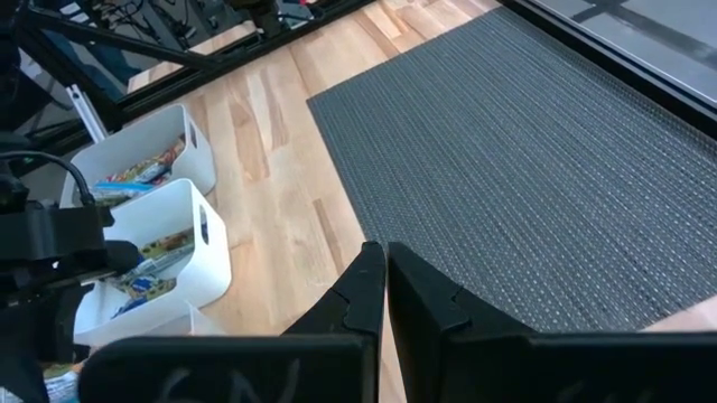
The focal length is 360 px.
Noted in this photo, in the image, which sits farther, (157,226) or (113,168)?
(113,168)

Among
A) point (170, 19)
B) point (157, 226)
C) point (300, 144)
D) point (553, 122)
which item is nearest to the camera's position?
point (553, 122)

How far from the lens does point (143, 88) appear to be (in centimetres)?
75.4

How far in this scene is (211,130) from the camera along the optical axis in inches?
24.90

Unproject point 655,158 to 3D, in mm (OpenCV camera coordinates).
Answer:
(305, -40, 367)

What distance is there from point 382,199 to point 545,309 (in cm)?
20.4

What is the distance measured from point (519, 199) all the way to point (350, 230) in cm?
18.8

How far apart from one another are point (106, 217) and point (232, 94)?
45.4cm

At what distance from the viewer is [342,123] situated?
540 mm

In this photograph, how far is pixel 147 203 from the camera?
17.51 inches

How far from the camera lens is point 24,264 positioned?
24.9 cm

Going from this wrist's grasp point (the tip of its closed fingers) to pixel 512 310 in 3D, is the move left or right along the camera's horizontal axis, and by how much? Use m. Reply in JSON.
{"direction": "right", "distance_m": 0.130}

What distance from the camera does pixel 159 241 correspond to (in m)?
0.465

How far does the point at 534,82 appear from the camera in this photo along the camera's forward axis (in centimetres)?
47.4

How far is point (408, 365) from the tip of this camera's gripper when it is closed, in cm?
3.5

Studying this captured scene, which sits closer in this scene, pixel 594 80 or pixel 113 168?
pixel 594 80

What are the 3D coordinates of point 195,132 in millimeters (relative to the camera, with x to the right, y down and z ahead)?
(-241, -99, 547)

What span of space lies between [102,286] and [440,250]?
1.421 ft

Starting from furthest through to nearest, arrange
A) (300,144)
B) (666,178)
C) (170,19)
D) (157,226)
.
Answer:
(170,19) > (300,144) > (157,226) > (666,178)

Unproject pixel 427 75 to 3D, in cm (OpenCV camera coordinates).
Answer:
(10.7, -18.4, 54.5)

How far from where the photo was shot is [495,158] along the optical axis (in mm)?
425

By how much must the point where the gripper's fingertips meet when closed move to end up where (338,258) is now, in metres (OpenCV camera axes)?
(-0.030, 0.049, 0.302)

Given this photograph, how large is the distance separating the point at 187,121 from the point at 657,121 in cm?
59.0

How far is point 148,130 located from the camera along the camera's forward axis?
0.560 meters

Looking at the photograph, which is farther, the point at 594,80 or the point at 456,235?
the point at 594,80

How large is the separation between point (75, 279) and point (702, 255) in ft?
1.696

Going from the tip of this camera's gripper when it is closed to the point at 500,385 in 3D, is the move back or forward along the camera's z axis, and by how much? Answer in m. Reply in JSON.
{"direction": "back", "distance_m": 0.069}
